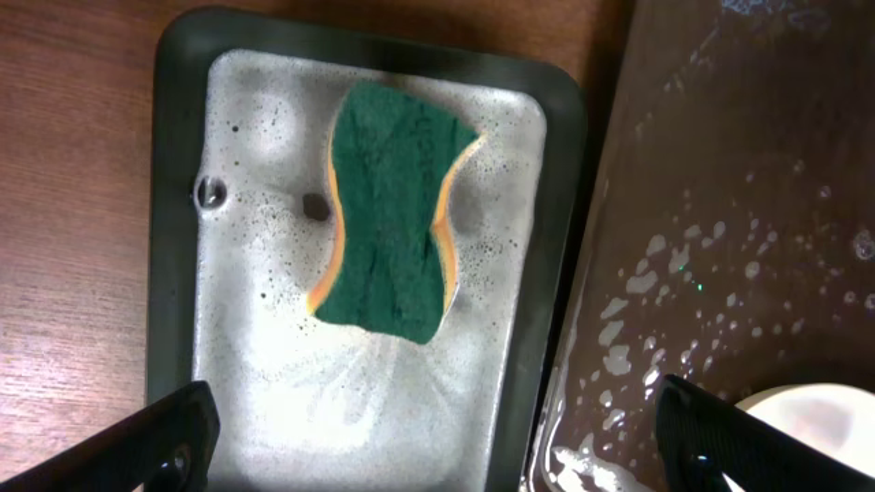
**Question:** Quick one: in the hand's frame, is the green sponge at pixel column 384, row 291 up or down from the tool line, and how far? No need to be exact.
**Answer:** 41 mm down.

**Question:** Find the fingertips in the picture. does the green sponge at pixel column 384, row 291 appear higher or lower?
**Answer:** Higher.

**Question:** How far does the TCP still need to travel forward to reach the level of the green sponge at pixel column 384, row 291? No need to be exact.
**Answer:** 111 mm.

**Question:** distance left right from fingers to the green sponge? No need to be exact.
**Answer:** 26 mm left.

